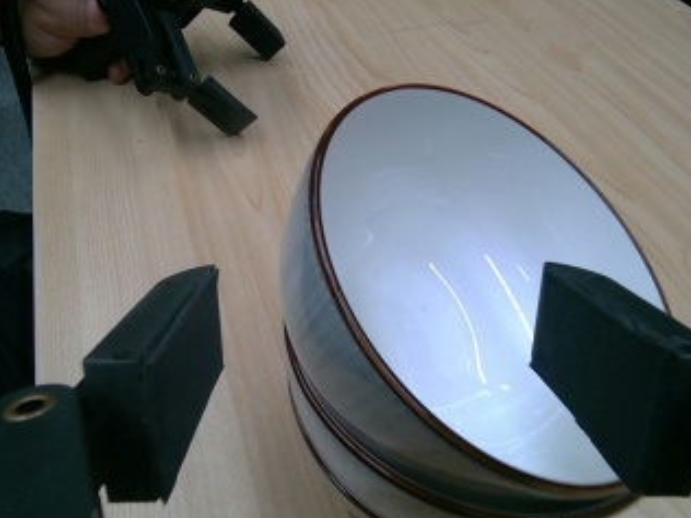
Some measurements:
- Which one is farther, camera-wise: pixel 670,387 or pixel 560,313?
- Pixel 560,313.
- What is the depth value of pixel 657,422?
- 2.7 inches.
- between pixel 274,123 and pixel 469,165 which is further from camera
- Pixel 274,123.
- Depth to pixel 243,293, please.
- 9.8 inches.
- Camera distance of pixel 556,381?
- 3.6 inches.
